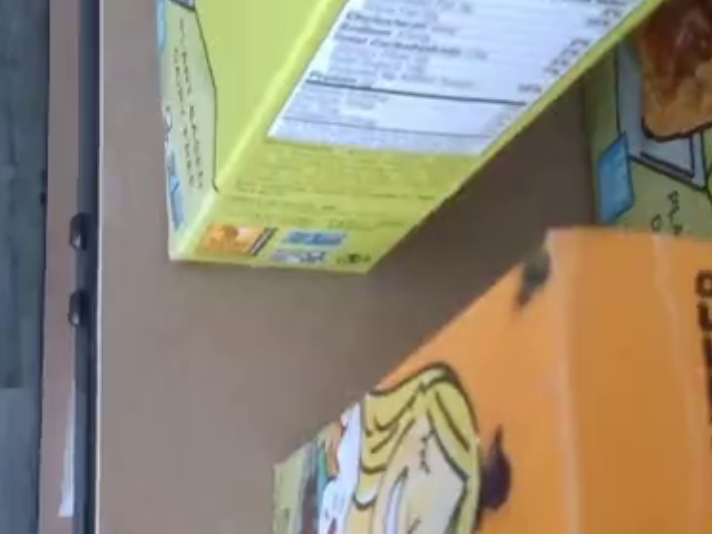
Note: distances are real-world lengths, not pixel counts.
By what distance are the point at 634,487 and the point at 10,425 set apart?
888 millimetres

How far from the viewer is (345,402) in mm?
266

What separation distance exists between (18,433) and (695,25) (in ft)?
2.58

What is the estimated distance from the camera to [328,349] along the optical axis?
270 mm

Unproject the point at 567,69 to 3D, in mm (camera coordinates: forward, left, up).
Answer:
(188, -34, 31)

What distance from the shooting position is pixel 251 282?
10.64 inches

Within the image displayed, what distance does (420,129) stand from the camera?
0.672ft

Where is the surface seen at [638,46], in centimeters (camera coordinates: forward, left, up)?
(28.5, -6.7, 5.3)

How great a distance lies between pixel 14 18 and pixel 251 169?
36.32 inches

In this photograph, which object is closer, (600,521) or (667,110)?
(600,521)

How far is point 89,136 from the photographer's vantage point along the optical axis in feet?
0.97

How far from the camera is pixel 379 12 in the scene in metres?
0.17

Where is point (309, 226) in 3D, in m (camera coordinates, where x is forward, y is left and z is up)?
(0.247, 0.010, 0.009)

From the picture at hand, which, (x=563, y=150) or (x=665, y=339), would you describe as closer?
(x=665, y=339)

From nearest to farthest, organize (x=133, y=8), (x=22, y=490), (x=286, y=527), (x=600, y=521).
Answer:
(x=600, y=521) < (x=286, y=527) < (x=133, y=8) < (x=22, y=490)

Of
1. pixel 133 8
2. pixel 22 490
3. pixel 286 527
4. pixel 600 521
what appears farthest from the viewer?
pixel 22 490

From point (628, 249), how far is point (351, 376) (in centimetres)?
15.2

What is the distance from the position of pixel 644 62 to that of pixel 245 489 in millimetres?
137

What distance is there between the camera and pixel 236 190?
0.23 m

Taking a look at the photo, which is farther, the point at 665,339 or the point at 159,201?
the point at 159,201

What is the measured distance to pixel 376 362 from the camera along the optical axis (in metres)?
0.27

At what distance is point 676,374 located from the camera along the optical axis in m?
0.12

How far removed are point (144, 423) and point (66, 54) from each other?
0.80 meters
